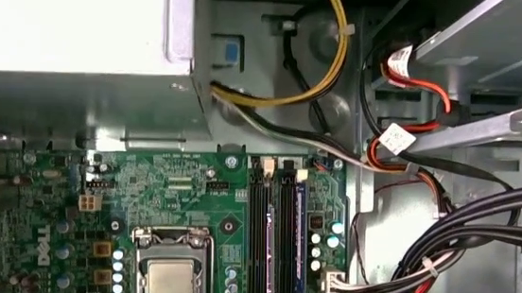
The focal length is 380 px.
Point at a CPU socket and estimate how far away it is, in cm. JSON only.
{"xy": [174, 256], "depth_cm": 24.6}
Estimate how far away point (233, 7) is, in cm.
25.8
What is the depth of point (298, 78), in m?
0.261
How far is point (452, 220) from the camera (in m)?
0.210
